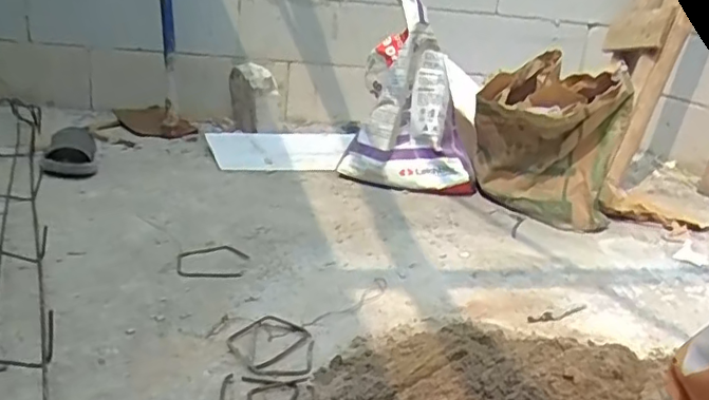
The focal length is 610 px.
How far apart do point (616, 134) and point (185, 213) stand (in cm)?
88.3

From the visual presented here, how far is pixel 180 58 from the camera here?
71.61 inches

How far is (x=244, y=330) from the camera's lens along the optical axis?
801mm

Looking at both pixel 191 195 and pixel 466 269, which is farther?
pixel 191 195

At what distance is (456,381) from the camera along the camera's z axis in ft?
2.15

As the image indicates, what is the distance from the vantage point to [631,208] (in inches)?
58.48

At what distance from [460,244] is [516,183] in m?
0.28

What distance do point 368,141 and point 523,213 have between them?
39.9cm

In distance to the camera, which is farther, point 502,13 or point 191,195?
point 502,13

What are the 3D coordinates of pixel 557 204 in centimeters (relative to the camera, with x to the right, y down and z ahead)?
(44.3, 0.9, 134.3)

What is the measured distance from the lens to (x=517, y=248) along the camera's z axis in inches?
46.83

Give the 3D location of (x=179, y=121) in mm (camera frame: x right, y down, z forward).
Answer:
(-505, -225, 1769)

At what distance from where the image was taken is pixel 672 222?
1440 mm

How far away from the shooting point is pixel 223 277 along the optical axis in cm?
94.6

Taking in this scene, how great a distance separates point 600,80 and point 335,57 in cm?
105.6

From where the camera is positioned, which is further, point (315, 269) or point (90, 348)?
point (315, 269)

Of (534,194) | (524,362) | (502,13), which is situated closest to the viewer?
(524,362)

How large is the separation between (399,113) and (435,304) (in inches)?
24.59

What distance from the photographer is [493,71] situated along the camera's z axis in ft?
7.25

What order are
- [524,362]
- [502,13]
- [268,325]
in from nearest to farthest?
1. [524,362]
2. [268,325]
3. [502,13]

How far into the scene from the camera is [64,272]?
90.6 centimetres

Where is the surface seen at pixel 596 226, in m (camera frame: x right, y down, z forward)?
(0.530, 0.058, 1.348)

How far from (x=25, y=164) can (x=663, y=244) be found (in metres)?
1.40
